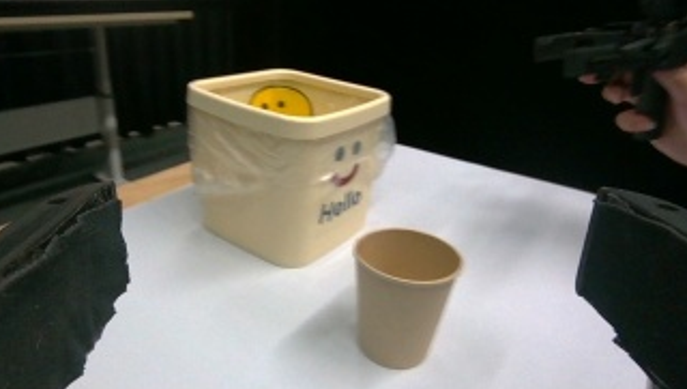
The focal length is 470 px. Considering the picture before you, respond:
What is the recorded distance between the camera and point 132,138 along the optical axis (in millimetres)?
2509

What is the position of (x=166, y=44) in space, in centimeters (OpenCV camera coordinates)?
(-101.7, -86.3, 258.2)

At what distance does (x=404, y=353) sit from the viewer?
0.332m

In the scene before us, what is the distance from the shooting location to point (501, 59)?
0.906 metres

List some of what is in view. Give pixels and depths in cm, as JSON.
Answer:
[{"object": "cream square bin", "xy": [286, 164], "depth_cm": 39.3}, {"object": "tan paper cup", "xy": [404, 293], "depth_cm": 30.3}]

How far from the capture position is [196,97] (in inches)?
16.75

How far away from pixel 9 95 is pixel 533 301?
223.2cm

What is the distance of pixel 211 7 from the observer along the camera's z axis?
2.576 m

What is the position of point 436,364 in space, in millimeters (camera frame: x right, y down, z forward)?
(68, 124, 349)

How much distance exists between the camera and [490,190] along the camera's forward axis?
65.4 centimetres

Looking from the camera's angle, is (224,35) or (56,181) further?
(224,35)

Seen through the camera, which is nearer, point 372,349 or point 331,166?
point 372,349

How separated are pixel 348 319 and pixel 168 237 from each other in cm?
21.3

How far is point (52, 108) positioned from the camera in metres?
1.817

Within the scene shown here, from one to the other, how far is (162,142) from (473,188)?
7.181ft

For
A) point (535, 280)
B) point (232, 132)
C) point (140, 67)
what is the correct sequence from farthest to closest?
point (140, 67) > point (535, 280) > point (232, 132)

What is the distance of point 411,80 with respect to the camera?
1.035m

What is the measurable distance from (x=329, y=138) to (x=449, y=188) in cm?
29.4
